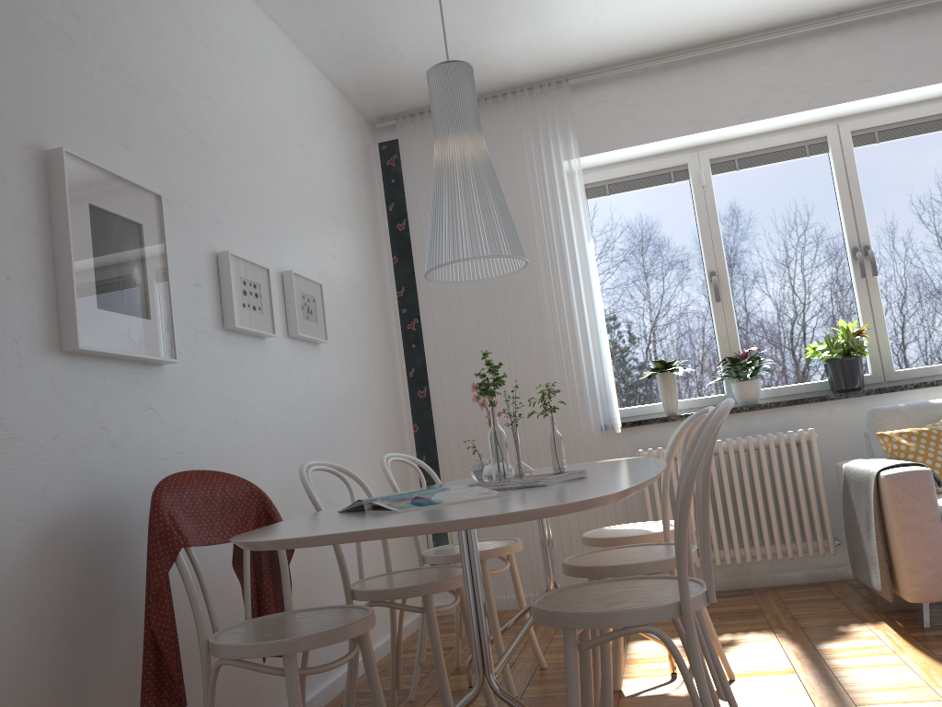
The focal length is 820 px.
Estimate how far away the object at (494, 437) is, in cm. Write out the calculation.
Opposite edges: (476, 382), (488, 478)
True size ≈ 32.7 cm
Size in pixels = √((488 - 476)² + (478 - 382)²) = 97 px
Depth = focal length × true size / size in pixels = 820 × 32.7 / 97 = 276.4 cm
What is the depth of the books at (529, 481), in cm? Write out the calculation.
Opposite edges: (473, 484), (586, 471)
True size ≈ 29.4 cm
Size in pixels = √((586 - 473)² + (484 - 471)²) = 114 px
Depth = focal length × true size / size in pixels = 820 × 29.4 / 114 = 211.5 cm
